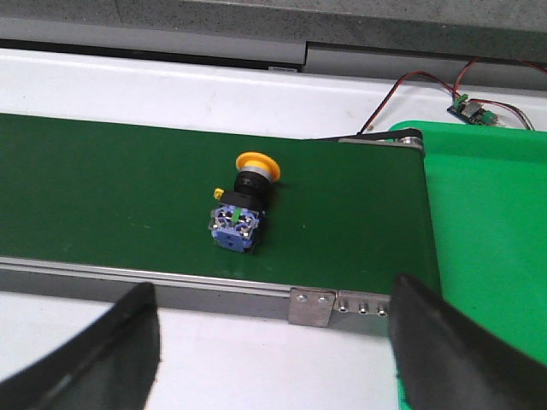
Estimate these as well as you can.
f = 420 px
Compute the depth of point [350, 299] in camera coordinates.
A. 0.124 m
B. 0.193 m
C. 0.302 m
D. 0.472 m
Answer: C
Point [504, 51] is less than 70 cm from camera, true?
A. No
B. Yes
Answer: B
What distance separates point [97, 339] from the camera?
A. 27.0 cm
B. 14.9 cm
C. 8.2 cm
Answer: C
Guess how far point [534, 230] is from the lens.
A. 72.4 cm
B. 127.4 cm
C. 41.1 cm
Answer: C
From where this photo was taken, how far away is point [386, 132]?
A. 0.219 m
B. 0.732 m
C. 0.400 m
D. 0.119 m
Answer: C
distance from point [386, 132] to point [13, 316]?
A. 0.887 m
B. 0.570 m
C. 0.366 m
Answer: C
